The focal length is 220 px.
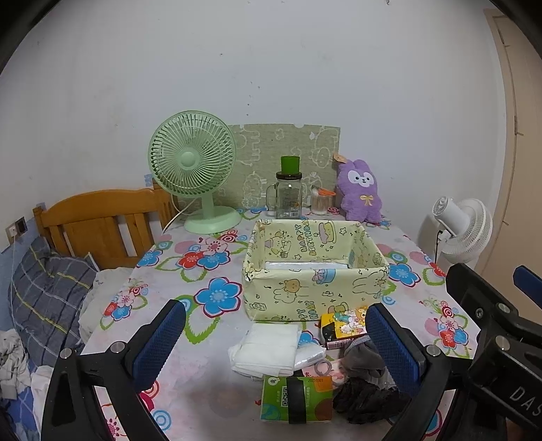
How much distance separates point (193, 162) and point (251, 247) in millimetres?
262

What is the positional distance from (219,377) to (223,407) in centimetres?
4.3

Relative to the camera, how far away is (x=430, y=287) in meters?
0.33

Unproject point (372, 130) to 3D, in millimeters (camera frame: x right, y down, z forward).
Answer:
(345, -319, 642)

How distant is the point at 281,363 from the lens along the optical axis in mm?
190

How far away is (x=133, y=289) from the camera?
0.34 metres

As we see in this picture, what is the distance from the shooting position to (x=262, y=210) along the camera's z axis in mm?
709

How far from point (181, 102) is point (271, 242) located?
1.809ft

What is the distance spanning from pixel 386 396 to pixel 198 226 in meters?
0.56

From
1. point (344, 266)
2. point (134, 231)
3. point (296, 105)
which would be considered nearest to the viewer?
point (344, 266)

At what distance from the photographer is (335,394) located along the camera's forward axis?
0.17 metres

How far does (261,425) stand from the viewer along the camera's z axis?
14.8cm

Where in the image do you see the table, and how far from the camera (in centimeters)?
(188,275), 39.6 centimeters

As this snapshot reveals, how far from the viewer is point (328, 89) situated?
0.59m

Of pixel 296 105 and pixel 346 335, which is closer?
pixel 346 335

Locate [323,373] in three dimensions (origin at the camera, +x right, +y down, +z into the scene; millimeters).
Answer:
(62, 176, 199)

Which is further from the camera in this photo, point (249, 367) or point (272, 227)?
point (272, 227)

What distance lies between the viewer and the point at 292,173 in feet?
1.86

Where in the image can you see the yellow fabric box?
(314,268)
